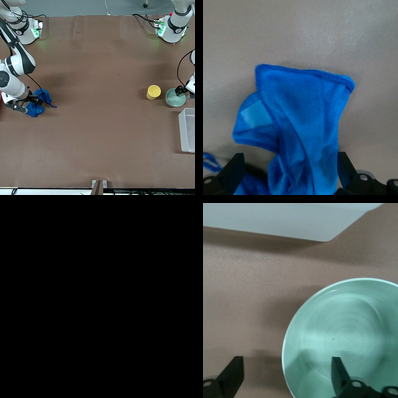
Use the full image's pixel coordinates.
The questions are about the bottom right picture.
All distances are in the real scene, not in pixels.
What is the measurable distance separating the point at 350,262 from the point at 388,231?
0.153ft

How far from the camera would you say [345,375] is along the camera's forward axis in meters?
0.122

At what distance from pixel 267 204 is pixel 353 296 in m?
0.114

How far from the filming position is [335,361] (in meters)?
0.143

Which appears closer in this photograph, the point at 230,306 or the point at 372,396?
the point at 372,396

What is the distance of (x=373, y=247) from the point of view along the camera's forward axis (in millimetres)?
173

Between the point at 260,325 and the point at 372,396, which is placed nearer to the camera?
the point at 372,396

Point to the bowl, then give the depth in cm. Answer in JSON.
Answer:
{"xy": [365, 337], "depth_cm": 17.8}

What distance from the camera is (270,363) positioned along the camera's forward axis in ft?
0.595

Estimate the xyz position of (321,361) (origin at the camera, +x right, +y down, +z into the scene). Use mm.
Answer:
(21, 62, 179)

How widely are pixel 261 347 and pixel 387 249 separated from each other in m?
0.158

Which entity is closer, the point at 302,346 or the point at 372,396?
the point at 372,396

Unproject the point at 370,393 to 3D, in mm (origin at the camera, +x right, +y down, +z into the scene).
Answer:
(42, 56, 105)

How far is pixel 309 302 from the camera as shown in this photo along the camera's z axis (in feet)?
0.543

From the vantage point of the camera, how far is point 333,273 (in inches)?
6.88

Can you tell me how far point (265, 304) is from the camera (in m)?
0.176

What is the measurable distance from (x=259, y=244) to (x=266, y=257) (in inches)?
0.52

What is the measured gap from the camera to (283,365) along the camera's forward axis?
144 mm
